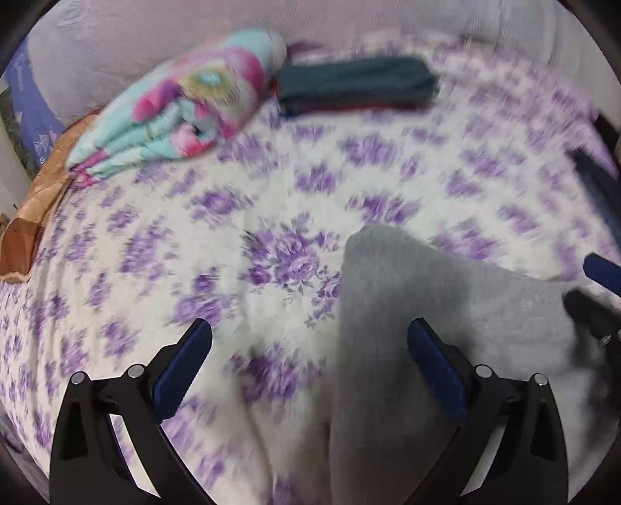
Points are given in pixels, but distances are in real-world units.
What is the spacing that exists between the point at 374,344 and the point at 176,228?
0.674ft

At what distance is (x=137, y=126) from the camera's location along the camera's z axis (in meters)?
0.253

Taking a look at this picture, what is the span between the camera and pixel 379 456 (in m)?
0.105

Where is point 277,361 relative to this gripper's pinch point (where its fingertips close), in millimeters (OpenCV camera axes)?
(-20, 33, 14)

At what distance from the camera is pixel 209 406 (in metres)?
0.126

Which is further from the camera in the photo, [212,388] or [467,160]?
[467,160]

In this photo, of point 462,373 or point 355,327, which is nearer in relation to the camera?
point 462,373

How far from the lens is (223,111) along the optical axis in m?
0.246

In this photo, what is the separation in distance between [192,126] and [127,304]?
0.233m

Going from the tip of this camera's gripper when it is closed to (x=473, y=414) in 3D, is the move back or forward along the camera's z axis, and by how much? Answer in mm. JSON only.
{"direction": "back", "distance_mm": 81}

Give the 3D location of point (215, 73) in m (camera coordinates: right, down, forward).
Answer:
(-0.124, -0.245, 0.235)

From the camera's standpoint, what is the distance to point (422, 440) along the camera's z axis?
106 mm

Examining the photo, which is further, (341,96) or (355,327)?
(341,96)

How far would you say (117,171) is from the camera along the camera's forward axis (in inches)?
11.95

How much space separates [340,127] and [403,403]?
32.0 centimetres

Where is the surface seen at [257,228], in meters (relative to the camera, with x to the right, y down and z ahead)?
(-0.044, -0.025, 0.208)

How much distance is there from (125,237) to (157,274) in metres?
0.095

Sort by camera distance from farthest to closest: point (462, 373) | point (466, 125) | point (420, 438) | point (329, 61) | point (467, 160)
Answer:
1. point (329, 61)
2. point (466, 125)
3. point (467, 160)
4. point (420, 438)
5. point (462, 373)

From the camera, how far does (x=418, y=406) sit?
11.7cm

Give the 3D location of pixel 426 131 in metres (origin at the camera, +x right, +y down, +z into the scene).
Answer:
(0.169, -0.178, 0.278)

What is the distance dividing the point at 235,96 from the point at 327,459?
0.383m

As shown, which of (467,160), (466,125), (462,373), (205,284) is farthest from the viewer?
(466,125)

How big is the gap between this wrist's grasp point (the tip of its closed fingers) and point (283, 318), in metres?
0.034

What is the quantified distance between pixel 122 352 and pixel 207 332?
0.423 ft

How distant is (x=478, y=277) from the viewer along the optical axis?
0.161 m

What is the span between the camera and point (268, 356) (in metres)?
0.146

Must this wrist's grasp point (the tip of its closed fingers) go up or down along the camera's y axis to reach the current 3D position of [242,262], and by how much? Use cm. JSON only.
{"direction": "up", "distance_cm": 3.0}
